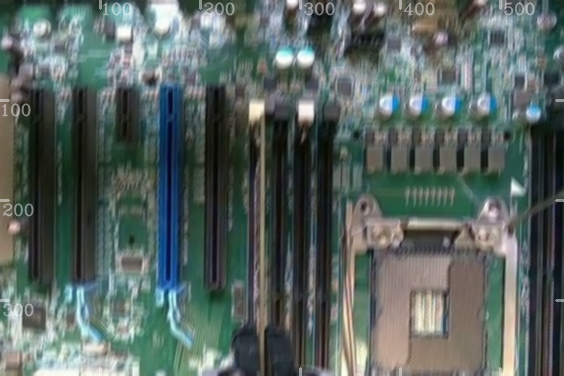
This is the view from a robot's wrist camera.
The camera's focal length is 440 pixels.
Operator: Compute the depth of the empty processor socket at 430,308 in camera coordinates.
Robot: Approx. 19.6 cm
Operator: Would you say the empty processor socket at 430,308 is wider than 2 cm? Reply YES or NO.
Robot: YES
